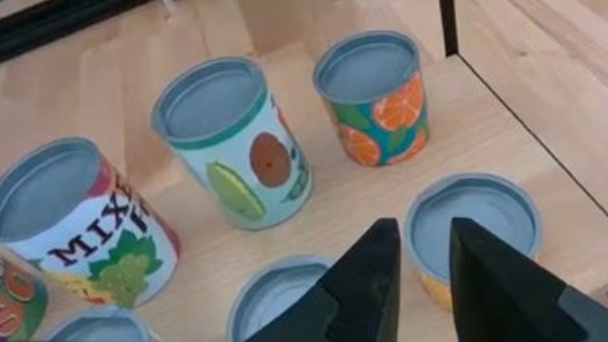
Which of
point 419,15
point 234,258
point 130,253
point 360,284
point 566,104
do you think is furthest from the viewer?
point 419,15

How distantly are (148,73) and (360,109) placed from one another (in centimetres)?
33.8

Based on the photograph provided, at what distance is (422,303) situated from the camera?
10.42 inches

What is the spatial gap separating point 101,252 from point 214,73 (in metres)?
0.11

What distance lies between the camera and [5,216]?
11.17 inches

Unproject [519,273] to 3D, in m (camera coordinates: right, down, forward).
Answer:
(0.033, 0.015, 0.076)

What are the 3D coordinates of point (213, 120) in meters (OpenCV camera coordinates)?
(-0.047, -0.027, 0.287)

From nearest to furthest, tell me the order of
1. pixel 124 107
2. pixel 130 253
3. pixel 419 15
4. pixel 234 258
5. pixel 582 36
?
pixel 130 253 → pixel 234 258 → pixel 582 36 → pixel 419 15 → pixel 124 107

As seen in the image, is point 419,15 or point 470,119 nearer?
point 470,119

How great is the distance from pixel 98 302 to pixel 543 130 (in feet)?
0.91

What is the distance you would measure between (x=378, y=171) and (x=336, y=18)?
0.25m

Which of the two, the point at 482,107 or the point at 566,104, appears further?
the point at 566,104

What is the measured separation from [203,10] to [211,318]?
417mm

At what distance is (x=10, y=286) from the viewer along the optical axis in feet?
1.06

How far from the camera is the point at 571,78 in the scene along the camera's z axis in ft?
1.26

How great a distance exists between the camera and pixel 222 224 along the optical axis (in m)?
0.34

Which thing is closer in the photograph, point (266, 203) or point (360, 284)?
point (360, 284)

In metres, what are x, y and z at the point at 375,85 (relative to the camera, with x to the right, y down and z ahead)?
(0.042, -0.051, 0.304)

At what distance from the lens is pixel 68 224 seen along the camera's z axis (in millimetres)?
267

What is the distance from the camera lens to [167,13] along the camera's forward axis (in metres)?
0.64

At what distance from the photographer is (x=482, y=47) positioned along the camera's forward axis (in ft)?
1.43

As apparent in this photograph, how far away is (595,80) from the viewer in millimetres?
375

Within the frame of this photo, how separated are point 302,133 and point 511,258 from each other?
0.30 m
